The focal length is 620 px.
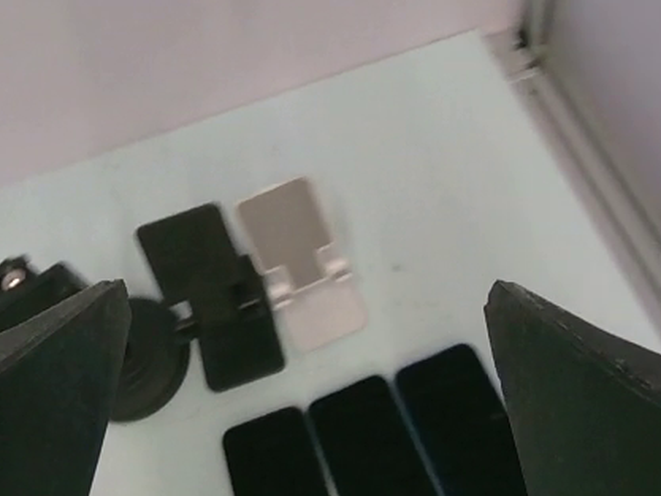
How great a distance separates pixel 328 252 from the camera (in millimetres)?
493

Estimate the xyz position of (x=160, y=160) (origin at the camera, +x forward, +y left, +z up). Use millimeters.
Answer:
(642, 178, 92)

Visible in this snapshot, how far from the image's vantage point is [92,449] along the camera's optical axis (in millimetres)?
127

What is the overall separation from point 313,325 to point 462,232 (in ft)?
0.506

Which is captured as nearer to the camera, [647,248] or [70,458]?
[70,458]

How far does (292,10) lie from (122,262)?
29.0 centimetres

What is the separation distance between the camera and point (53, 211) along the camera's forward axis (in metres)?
0.633

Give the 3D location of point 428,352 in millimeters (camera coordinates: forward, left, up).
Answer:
(504, -78, -84)

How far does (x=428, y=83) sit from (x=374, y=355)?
0.291m

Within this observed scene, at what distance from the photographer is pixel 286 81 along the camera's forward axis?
25.72 inches

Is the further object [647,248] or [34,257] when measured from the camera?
[34,257]

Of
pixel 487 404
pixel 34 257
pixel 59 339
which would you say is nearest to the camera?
pixel 59 339

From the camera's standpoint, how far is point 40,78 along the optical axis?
1.853 ft

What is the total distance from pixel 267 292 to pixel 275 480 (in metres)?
0.143

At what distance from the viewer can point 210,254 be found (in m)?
0.465

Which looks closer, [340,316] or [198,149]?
[340,316]

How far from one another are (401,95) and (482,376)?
0.975ft

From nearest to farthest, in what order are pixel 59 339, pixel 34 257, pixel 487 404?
pixel 59 339
pixel 487 404
pixel 34 257

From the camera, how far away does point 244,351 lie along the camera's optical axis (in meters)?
0.522

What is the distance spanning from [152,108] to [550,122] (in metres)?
0.399

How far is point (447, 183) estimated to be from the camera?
0.575m

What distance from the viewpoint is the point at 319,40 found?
618 mm

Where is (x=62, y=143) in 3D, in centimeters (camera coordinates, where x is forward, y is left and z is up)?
(63.8, 28.2, 11.0)
